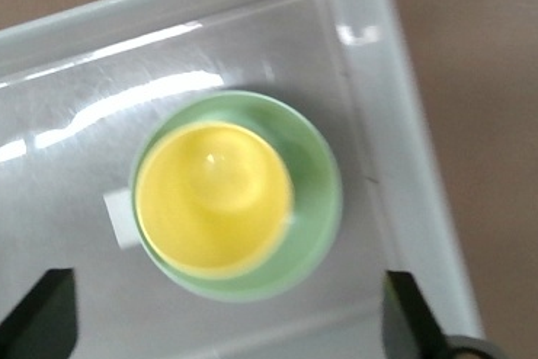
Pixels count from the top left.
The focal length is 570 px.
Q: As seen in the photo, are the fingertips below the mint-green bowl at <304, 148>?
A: Yes.
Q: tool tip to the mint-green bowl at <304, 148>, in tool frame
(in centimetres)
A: Right by 3.3 centimeters, up by 1.8 centimeters and forward by 15.9 centimeters.
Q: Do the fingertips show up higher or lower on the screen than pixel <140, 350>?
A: Higher.
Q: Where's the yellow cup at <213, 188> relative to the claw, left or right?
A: Left.
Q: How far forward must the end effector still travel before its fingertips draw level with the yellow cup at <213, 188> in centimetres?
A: 13.7 centimeters.
